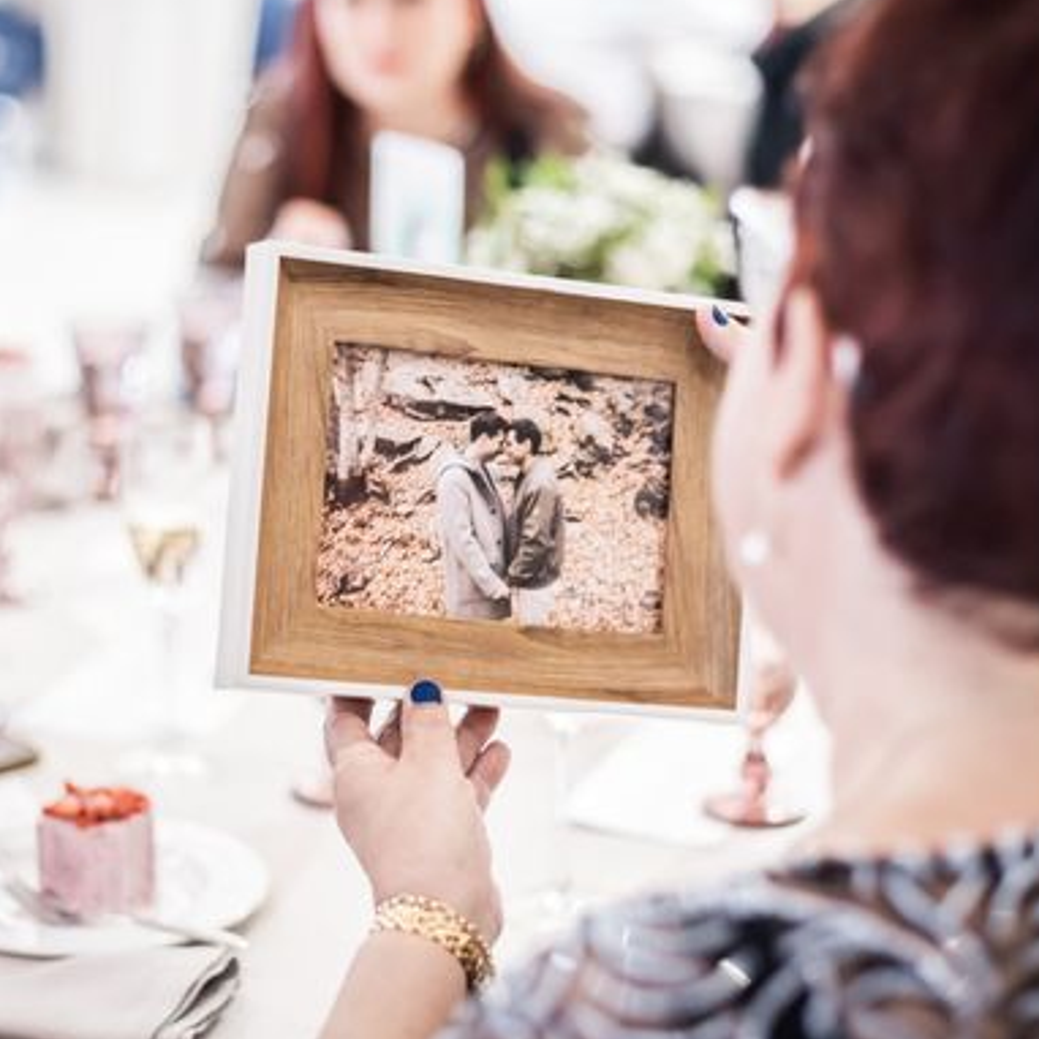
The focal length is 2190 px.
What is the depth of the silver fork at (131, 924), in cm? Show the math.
Edge pixels: (0, 890), (245, 949)
Actual span ≈ 17.8 cm
Apparent span = √((245 − 0)² + (949 − 890)²) = 252 px
Distance from the camera = focal length × actual span / apparent span = 2190 × 17.8 / 252 = 154.7 cm
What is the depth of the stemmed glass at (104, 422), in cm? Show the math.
Edge pixels: (109, 321), (109, 501)
Actual span ≈ 20.9 cm
Apparent span = 501 − 321 = 180 px
Distance from the camera = focal length × actual span / apparent span = 2190 × 20.9 / 180 = 254.3 cm
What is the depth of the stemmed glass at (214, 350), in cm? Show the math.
Edge pixels: (220, 271), (209, 453)
Actual span ≈ 22.1 cm
Apparent span = √((220 − 209)² + (453 − 271)²) = 182 px
Distance from the camera = focal length × actual span / apparent span = 2190 × 22.1 / 182 = 265.9 cm
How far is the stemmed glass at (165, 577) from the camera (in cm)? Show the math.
Edge pixels: (177, 418), (154, 777)
Actual span ≈ 31.4 cm
Apparent span = √((177 − 154)² + (777 − 418)²) = 360 px
Distance from the camera = focal length × actual span / apparent span = 2190 × 31.4 / 360 = 191.0 cm
